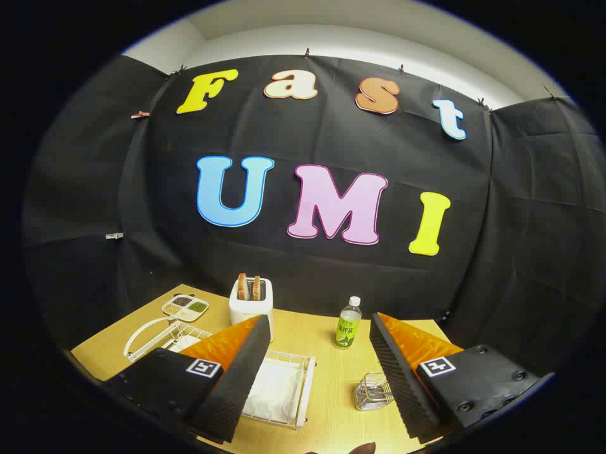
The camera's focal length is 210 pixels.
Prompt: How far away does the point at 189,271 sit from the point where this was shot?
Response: It's 82.8 cm away.

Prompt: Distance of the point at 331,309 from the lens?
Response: Looks like 81.3 cm.

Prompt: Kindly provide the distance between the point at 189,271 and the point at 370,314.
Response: They're about 84.8 cm apart.

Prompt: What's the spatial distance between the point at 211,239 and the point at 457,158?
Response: The distance is about 116.8 cm.

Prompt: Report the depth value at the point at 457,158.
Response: It's 70.9 cm away.

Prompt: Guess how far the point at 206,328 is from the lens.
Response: It's 54.0 cm away.

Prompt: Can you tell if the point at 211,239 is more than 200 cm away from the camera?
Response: no

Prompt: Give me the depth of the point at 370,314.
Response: Close to 80.9 cm.

